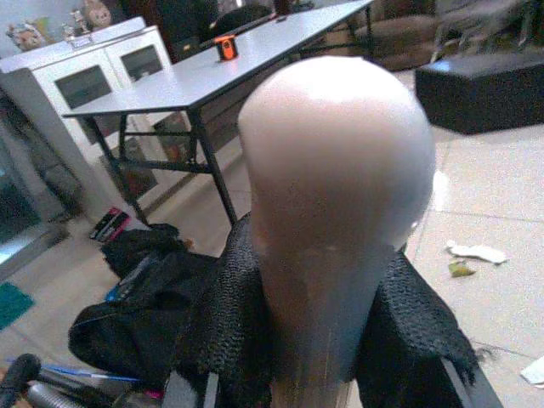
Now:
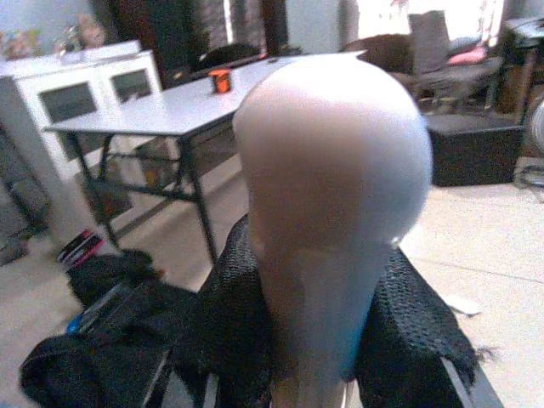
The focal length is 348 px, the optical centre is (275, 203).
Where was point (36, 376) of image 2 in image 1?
[82, 340]
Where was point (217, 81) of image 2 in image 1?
[223, 48]
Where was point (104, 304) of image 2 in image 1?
[137, 275]
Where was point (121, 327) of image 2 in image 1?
[153, 294]
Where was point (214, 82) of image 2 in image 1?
[221, 50]
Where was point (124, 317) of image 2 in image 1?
[156, 286]
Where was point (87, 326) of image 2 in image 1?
[124, 295]
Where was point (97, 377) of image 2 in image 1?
[134, 339]
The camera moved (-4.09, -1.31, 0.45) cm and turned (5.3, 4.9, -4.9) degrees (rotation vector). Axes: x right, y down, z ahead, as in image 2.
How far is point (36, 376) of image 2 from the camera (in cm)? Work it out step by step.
Match in image 1: (82, 340)
Lens distortion: small
With the camera's turn undone = (82, 340) rotated by (-5.3, -4.9, 4.9) degrees = (18, 367)
Disparity in x = 18 - 36 = -18 px
Pixels from centre = 18 - 275 = -257 px
Depth = (focal length × move right - pixels from centre × move ahead) / disparity = (348 × (-4.09) - (-257) × 0.45) / (-18) = (-1423.32 - (-115.65)) / (-18) = -1307.67 / (-18) = 72.6 cm
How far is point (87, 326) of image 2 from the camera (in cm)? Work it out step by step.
Match in image 1: (124, 295)
Lens distortion: small
With the camera's turn undone = (124, 295) rotated by (-5.3, -4.9, 4.9) degrees = (73, 320)
Disparity in x = 73 - 87 = -14 px
Pixels from centre = 73 - 275 = -202 px
Depth = (focal length × move right - pixels from centre × move ahead) / disparity = (348 × (-4.09) - (-202) × 0.45) / (-14) = (-1423.32 - (-90.9)) / (-14) = -1332.42 / (-14) = 95.2 cm
